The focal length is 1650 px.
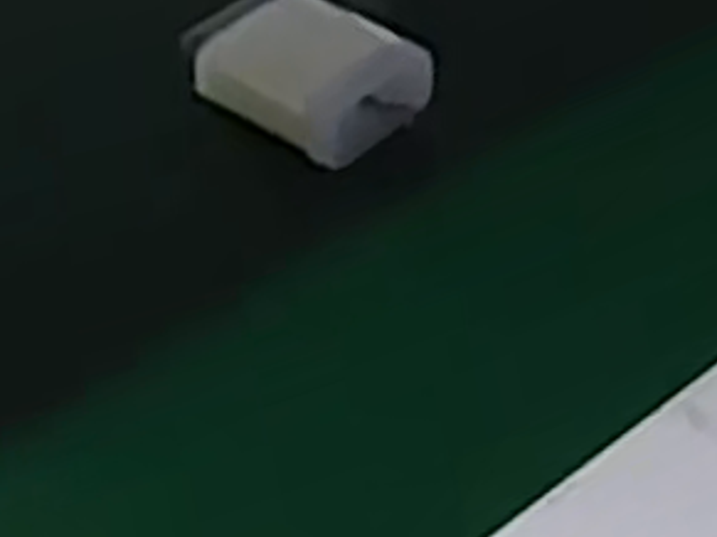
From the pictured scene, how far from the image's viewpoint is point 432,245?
42.5cm

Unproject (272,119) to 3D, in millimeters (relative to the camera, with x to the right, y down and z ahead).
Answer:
(-21, -36, 410)

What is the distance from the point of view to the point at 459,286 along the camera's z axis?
0.42 meters

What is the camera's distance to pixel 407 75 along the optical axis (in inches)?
16.45

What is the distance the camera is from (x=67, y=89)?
692mm

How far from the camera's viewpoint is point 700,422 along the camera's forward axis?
0.35m

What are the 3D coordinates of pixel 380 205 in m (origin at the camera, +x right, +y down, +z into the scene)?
(0.006, -0.017, 0.441)

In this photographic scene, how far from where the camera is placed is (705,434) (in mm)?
344

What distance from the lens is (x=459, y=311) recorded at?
0.41m

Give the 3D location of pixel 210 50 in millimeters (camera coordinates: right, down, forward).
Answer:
(-37, -54, 422)

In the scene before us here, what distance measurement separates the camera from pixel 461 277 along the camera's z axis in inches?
16.37

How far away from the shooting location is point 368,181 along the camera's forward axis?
0.45m
